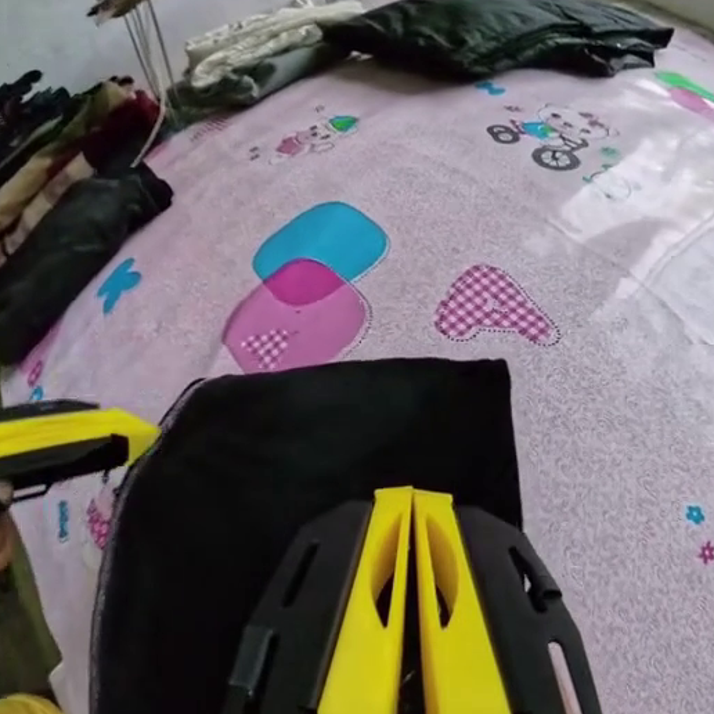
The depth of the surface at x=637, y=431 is 23.3 cm.
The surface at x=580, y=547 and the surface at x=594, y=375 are 13.0 cm apart.
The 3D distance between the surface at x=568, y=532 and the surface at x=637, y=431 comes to 9.5 cm.
